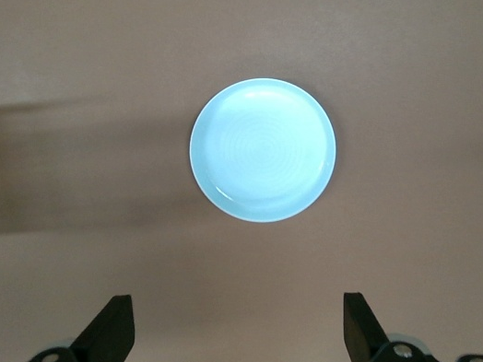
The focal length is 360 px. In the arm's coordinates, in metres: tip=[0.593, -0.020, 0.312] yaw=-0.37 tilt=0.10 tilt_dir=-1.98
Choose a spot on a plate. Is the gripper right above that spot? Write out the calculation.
Plate: at (263, 150)
Spot straight below the gripper: (252, 163)
Gap right in the image ≈ 0.014 m
Gap up in the image ≈ 0.018 m
Image right, in the arm's axes = (cos(yaw), sin(yaw)) = (cos(-0.37), sin(-0.37)) = (0.932, -0.362)
Image up, in the arm's axes = (-sin(yaw), cos(yaw)) = (0.362, 0.932)
Move = gap right × image right + gap up × image up = 0.014 × (0.932, -0.362) + 0.018 × (0.362, 0.932) = (0.020, 0.012) m
Target = tip + move = (0.593, -0.020) + (0.020, 0.012) = (0.613, -0.008) m
Distance to move = √(0.020² + 0.012²) = 0.023 m
Lined up (within 0.02 m)? 0.023 ≥ 0.02, so no
